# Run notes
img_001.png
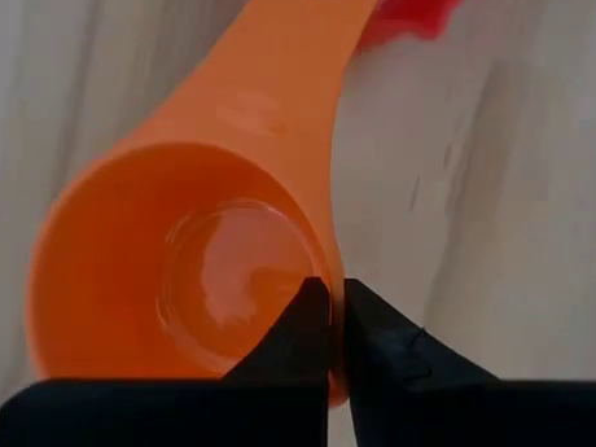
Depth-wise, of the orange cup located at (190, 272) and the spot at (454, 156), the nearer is the orange cup located at (190, 272).
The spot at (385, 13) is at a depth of 6.7 inches.
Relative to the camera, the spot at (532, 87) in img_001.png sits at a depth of 7.4 inches.
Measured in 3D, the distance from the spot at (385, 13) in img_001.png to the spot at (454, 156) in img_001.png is 2.6 inches.
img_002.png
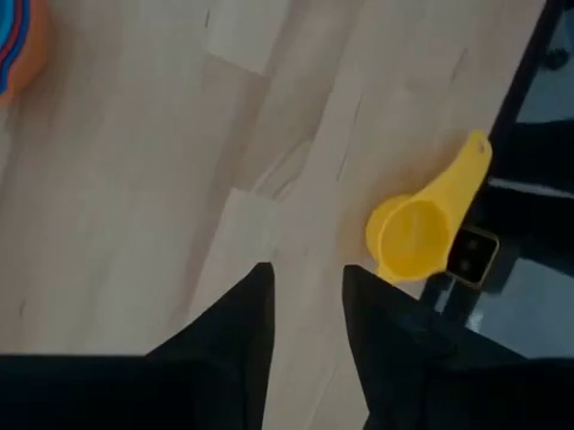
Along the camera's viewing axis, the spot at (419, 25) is 11.6 inches out.
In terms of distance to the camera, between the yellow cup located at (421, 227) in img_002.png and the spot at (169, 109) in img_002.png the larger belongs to the yellow cup located at (421, 227) in img_002.png.
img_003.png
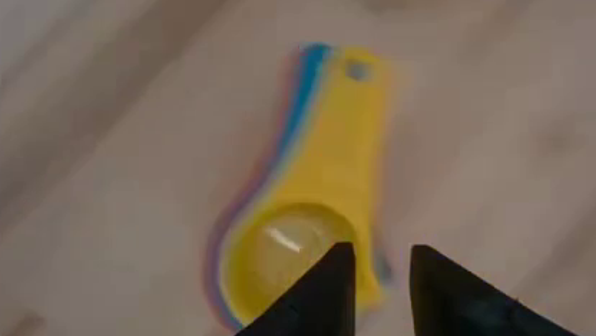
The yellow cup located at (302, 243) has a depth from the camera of 8.3 inches.
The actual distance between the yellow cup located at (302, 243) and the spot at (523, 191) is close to 6.0 inches.
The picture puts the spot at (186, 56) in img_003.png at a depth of 9.9 inches.
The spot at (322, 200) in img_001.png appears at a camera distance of 3.9 inches.
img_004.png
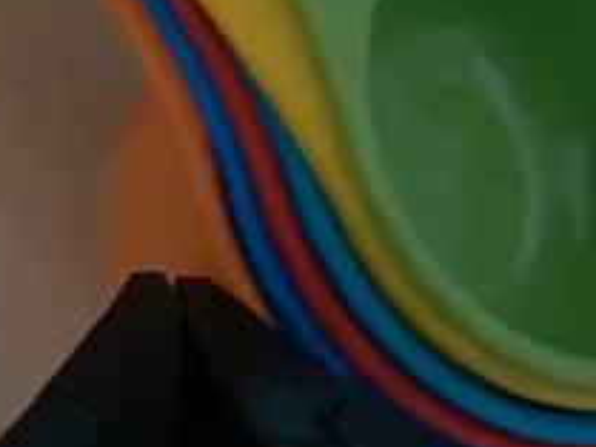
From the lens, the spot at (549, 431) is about 4.5 inches away.
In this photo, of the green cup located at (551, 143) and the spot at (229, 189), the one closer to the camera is the spot at (229, 189).
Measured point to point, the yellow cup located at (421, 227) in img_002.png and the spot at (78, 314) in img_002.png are 10.2 inches apart.
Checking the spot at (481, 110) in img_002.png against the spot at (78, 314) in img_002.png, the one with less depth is the spot at (78, 314) in img_002.png.
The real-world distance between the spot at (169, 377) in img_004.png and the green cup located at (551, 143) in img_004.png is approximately 3.0 inches.
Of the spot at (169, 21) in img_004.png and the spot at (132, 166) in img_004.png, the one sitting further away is the spot at (132, 166) in img_004.png.
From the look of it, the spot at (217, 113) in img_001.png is 4.0 inches from the camera.
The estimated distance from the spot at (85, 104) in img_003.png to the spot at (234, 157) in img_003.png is 3.1 inches.
